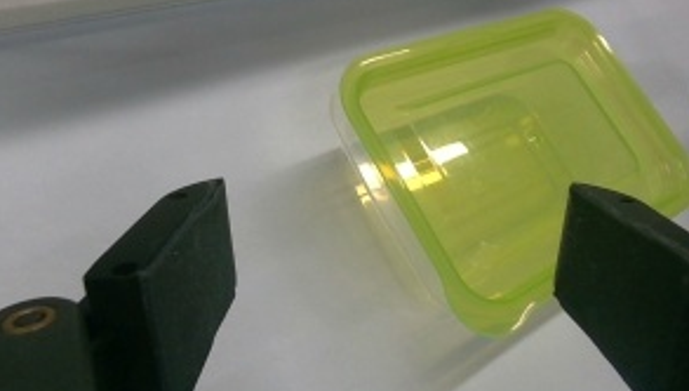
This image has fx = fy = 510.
**Question:** Give me the direct distance from the spot at pixel column 610, row 24 to the box located at column 511, row 158. Answer in inches.
**Answer:** approximately 6.2 inches

**Question:** Give me the direct distance from the spot at pixel column 452, row 109 to the spot at pixel column 85, row 359. Answer in inches.
**Answer:** approximately 9.0 inches

**Question:** Give me the direct distance from the spot at pixel column 673, row 335 to the spot at pixel column 330, row 191. Answer in inches.
**Answer:** approximately 6.2 inches

**Question:** Give me the direct distance from the spot at pixel column 104, row 85 to the spot at pixel column 59, row 203. Answer in inches.
**Answer:** approximately 2.1 inches

**Question:** What's the range from the camera to the box located at column 511, row 158 in inches?
**Answer:** approximately 10.3 inches

**Question:** Compare the spot at pixel column 673, row 335 with the spot at pixel column 59, row 203: which one is closer to the camera?
**Answer:** the spot at pixel column 673, row 335

**Question:** Tell me how far into the scene the spot at pixel column 85, row 359 sits, measured from the camera. Answer in inches.
**Answer:** approximately 2.4 inches

